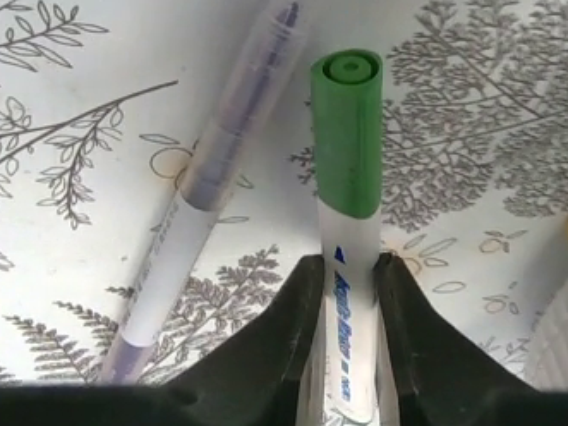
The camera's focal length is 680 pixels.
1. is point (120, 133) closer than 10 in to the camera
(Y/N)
Y.
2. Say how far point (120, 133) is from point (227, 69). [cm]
2.5 cm.
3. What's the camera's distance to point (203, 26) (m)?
0.118 m.
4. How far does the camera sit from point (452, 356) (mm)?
87 mm.
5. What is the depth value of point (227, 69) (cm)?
12.5 cm.
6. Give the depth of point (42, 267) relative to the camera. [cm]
15.7 cm.
